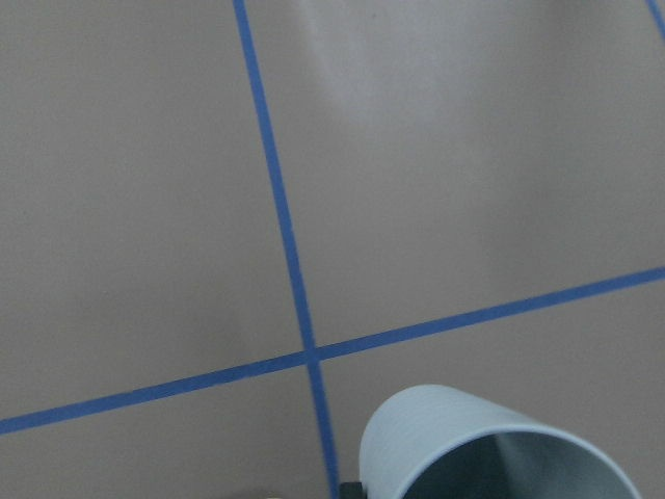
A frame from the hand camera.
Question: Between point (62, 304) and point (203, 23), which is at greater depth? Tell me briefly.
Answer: Looking at point (62, 304) and point (203, 23), the one further back is point (203, 23).

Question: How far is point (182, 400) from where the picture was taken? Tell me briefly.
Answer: Along the camera's viewing axis, point (182, 400) is 34.8 cm out.

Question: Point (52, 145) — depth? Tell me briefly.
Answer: In this image, the depth of point (52, 145) is roughly 39.1 cm.

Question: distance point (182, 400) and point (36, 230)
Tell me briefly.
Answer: The estimated distance from point (36, 230) to point (182, 400) is 17.4 cm.

